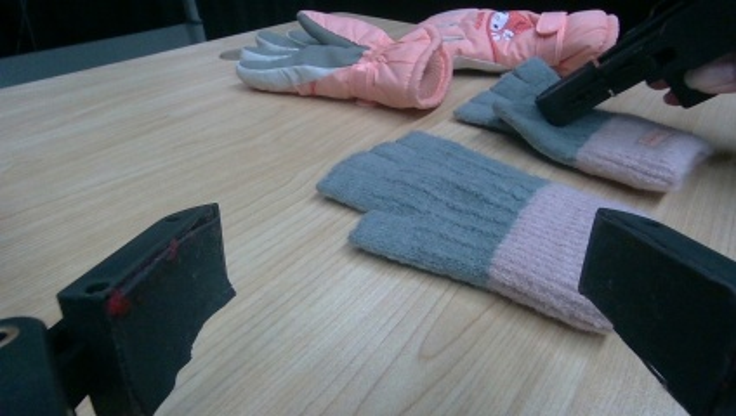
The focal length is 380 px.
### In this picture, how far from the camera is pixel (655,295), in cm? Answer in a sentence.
Pixel (655,295) lies at roughly 7.1 centimeters from the camera.

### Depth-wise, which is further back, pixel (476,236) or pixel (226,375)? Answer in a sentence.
Of pixel (476,236) and pixel (226,375), the one with the larger depth is pixel (476,236).

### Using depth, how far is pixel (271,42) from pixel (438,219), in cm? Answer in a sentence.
The estimated distance from pixel (438,219) to pixel (271,42) is 28.0 centimeters.

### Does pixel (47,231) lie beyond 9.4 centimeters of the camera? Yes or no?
Yes

